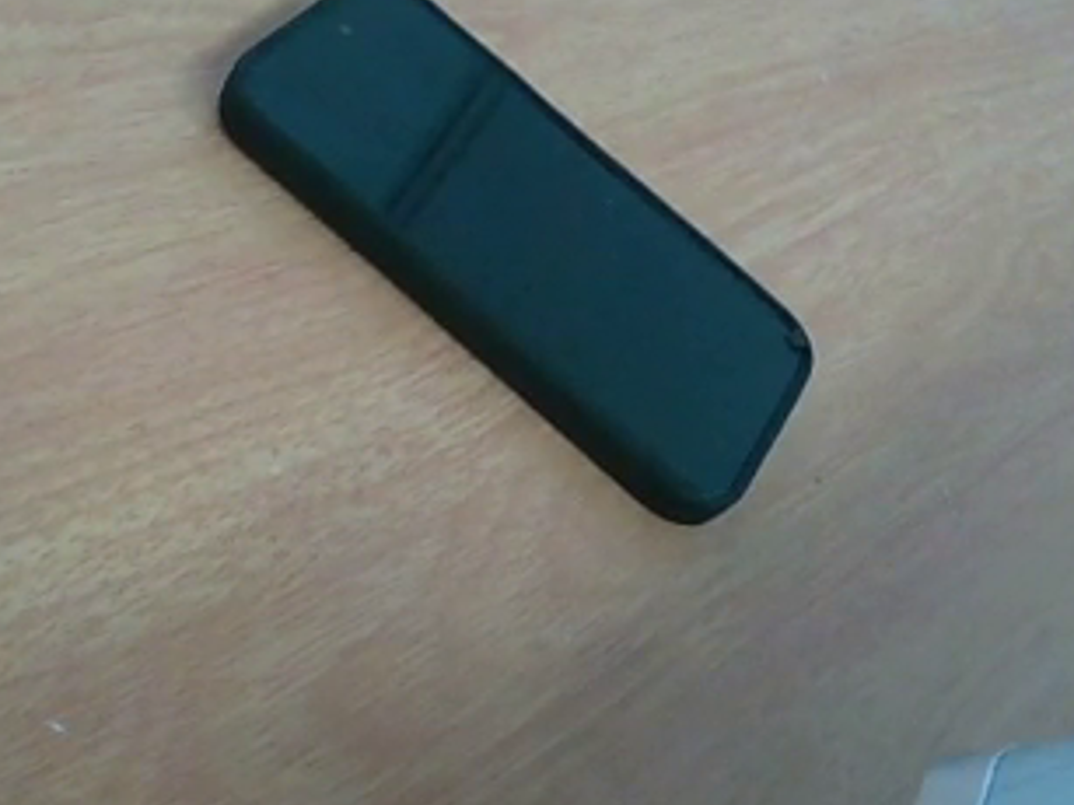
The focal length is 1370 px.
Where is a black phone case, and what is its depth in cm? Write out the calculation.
Position in the image: (554, 264)
Endpoints: (280, 25), (767, 451)
Size in the image = sqrt((767 - 280)^2 + (451 - 25)^2) = 647 px
Real size: about 15.4 cm
Depth = focal length * real size / size in the image = 1370 * 15.4 / 647 = 32.6 cm
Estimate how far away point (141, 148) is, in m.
0.304
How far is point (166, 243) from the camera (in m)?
0.294
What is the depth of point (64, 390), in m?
0.264
